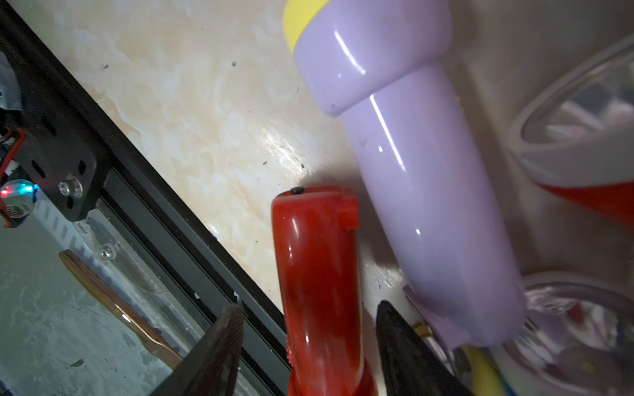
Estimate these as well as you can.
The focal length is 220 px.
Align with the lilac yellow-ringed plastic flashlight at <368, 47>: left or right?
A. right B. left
A.

